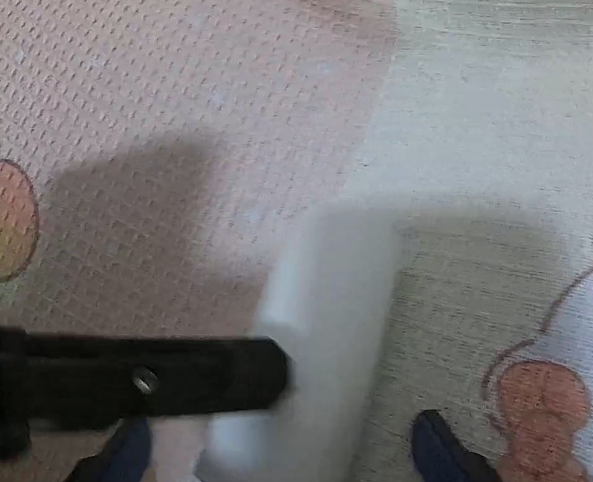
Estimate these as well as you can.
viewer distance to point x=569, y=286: 99 mm.
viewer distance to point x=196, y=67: 214 mm.
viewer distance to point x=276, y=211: 221 mm.
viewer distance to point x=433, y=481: 80 mm.
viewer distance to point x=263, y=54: 219 mm.
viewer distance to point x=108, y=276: 202 mm.
